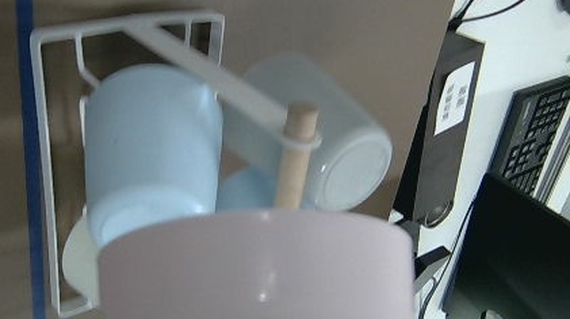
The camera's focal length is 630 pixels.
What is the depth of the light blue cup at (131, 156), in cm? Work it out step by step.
Physical span: about 6.6 cm
Edge pixels: (85, 156), (218, 156)
Span in pixels = 218 - 85 = 133 px
Depth = focal length * physical span / span in pixels = 630 * 6.6 / 133 = 31.3 cm
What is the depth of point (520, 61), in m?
0.881
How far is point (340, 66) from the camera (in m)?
0.533
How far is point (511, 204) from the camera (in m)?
0.683
